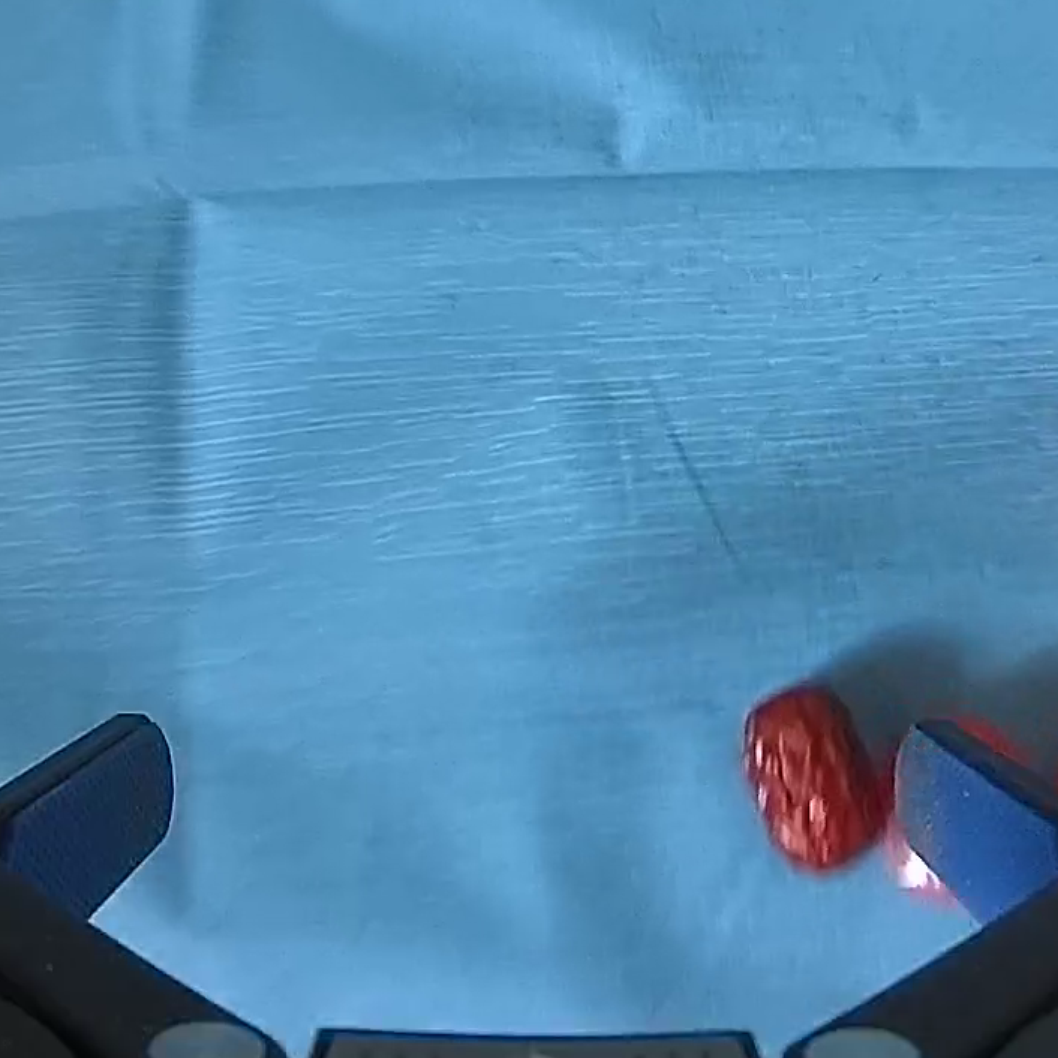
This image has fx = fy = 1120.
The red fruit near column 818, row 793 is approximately 2 centimetres in width.
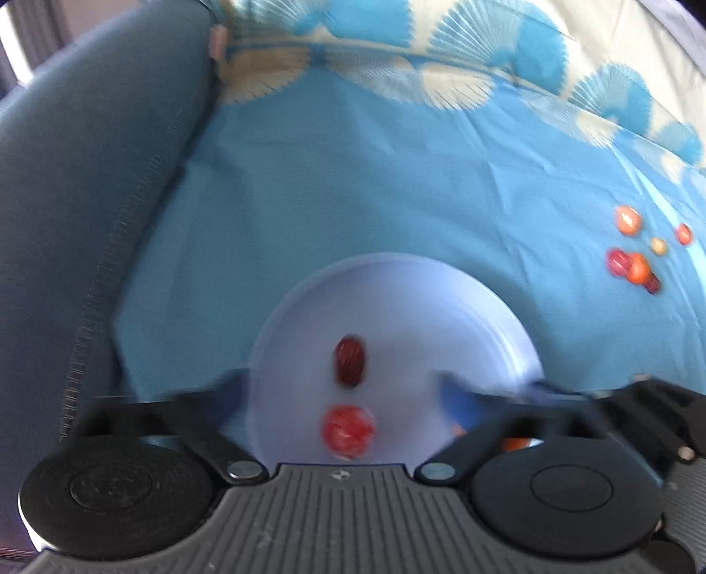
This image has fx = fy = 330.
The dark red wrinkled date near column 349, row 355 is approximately 2 centimetres in width.
